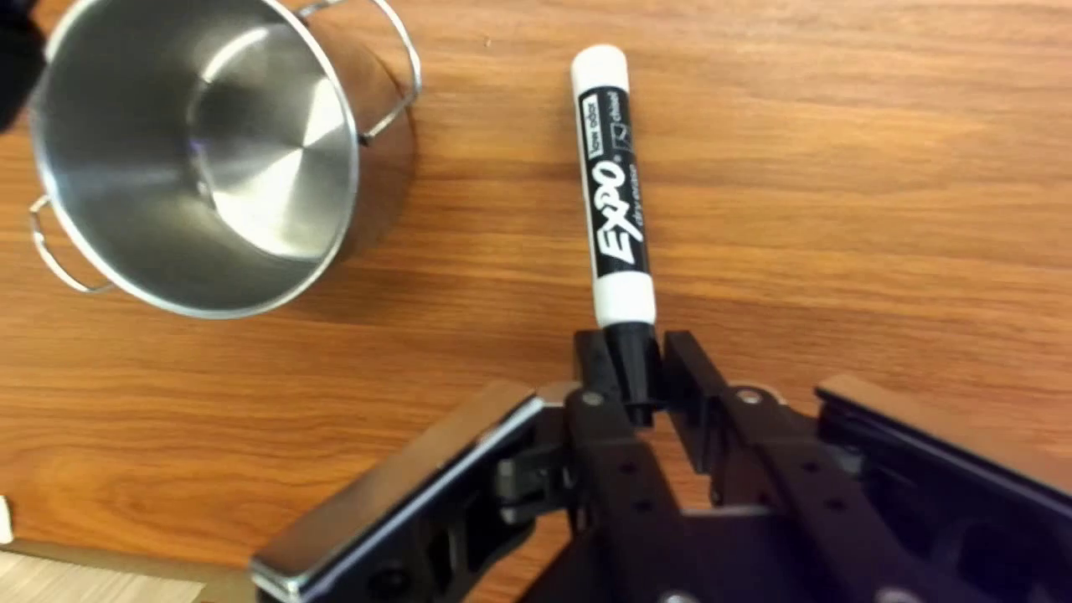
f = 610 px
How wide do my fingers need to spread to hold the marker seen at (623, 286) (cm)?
Around 1.6 cm
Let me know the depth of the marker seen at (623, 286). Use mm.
Around 171 mm
